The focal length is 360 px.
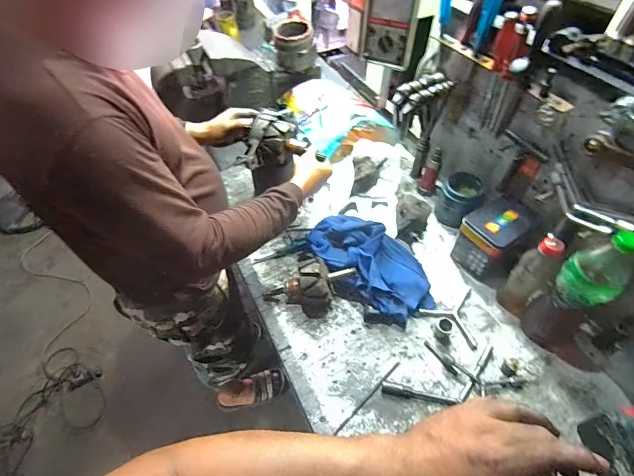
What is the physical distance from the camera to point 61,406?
1.425 m

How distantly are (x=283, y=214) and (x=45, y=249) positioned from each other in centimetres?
180.0

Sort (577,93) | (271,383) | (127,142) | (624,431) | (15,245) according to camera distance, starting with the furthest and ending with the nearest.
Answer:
(15,245) → (271,383) → (577,93) → (624,431) → (127,142)

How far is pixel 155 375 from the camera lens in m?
1.531

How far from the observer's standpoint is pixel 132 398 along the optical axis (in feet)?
4.883

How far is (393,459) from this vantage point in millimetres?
351

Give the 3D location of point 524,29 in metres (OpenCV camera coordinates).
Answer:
(0.330, -0.333, 0.591)

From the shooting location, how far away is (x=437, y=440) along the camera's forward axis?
0.354 metres

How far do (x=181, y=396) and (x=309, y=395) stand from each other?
1.089 m

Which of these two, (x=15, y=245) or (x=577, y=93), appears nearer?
(x=577, y=93)

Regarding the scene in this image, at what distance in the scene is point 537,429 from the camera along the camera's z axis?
340 mm

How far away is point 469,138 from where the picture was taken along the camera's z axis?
2.796 ft

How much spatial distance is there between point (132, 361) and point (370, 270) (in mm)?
1295

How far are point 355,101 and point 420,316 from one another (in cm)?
65.1

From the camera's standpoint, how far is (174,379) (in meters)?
1.527

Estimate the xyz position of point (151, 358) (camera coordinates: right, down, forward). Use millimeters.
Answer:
(-726, 524, 1544)

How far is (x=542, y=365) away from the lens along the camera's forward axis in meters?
0.689

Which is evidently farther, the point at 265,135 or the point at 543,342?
the point at 265,135

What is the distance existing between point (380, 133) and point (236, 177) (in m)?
0.432

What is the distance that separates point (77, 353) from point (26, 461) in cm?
41.5

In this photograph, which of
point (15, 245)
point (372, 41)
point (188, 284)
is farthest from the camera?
point (15, 245)

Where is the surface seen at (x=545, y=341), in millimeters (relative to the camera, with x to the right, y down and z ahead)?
(417, 188, 679)

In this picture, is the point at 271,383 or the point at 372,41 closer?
the point at 372,41
